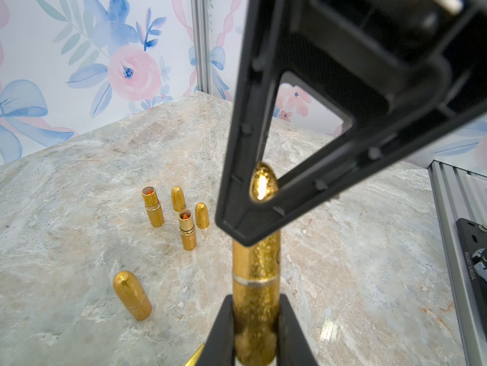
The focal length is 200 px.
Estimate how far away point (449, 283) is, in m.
0.28
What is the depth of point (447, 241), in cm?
33.5
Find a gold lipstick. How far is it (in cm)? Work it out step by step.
Pixel: (154, 210)
Edge pixels: (148, 186), (158, 226)
Size in pixels = sqrt((158 - 148)**2 + (226 - 186)**2) = 41 px
Actual size ~ 6.0 cm
Depth = focal length * actual size / size in pixels = 200 * 6.0 / 41 = 29.3 cm
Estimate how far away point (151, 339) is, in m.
0.21
